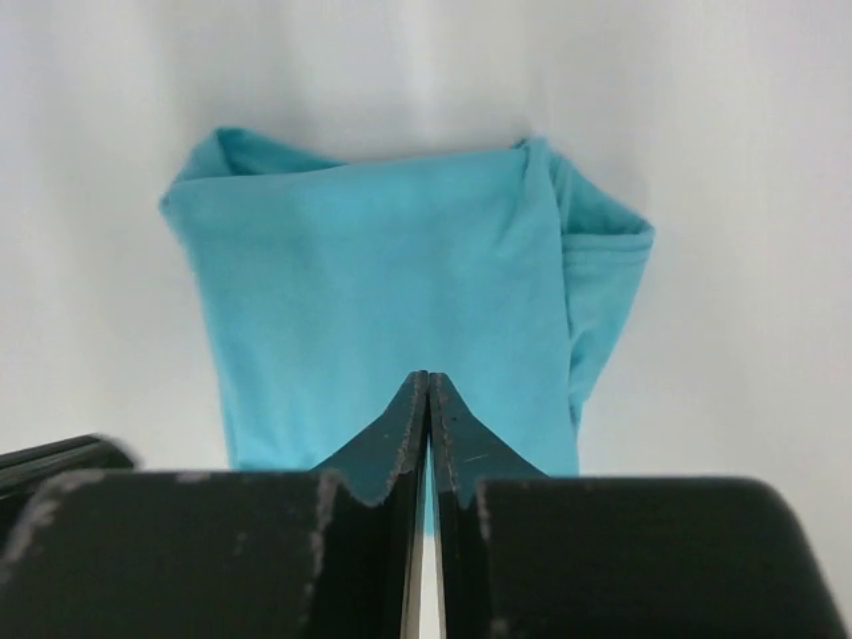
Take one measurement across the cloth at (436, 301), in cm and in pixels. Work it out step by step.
Actual size ≈ 23.2 cm
Edges: (202, 297), (630, 306)
Size in pixels = √((630 - 202)² + (306 - 297)²) = 428 px
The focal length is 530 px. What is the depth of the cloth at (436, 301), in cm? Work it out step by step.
Distance = focal length × actual size / size in pixels = 530 × 23.2 / 428 = 28.7 cm
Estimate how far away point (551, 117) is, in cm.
27.0
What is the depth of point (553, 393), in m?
0.27
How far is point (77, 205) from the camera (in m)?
0.33
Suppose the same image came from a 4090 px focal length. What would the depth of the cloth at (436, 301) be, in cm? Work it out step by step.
Distance = focal length × actual size / size in pixels = 4090 × 23.2 / 428 = 221.7 cm
